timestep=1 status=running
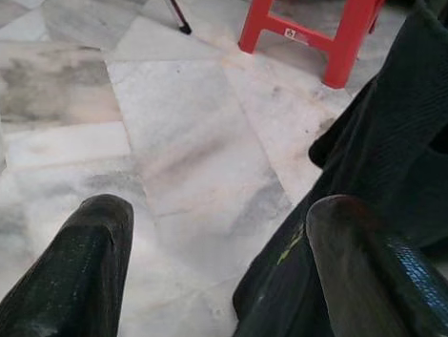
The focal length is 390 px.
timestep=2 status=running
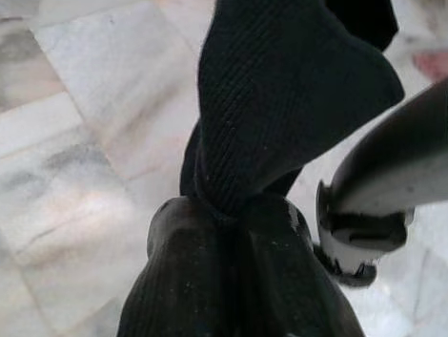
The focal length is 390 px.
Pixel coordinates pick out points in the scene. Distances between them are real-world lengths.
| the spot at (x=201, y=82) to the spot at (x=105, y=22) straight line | 107 centimetres |
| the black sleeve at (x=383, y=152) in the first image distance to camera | 14 centimetres |
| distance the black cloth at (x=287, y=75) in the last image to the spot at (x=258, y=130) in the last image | 1 centimetre |
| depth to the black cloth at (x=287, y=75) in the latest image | 7 centimetres |
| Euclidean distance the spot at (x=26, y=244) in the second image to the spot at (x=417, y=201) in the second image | 73 centimetres |
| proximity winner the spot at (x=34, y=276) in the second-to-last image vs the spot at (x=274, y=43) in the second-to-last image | the spot at (x=34, y=276) in the second-to-last image |
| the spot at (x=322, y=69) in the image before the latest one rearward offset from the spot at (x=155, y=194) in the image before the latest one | 30 centimetres |
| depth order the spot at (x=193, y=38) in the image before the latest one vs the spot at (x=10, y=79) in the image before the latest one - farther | the spot at (x=193, y=38) in the image before the latest one |
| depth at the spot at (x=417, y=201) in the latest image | 33 centimetres |
